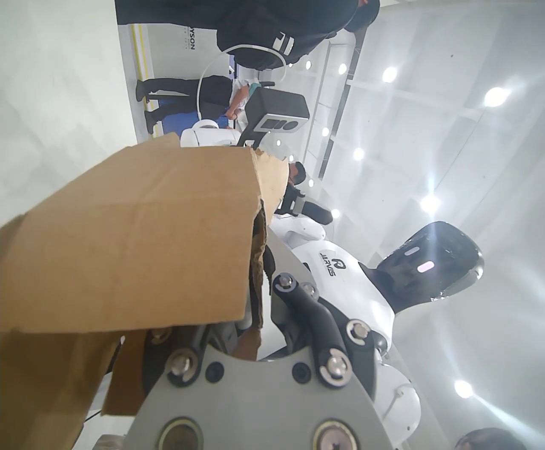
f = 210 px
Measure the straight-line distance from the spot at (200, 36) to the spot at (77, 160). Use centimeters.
296.2
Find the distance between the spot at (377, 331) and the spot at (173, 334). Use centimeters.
46.7
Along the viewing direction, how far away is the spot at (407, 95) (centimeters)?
351.0
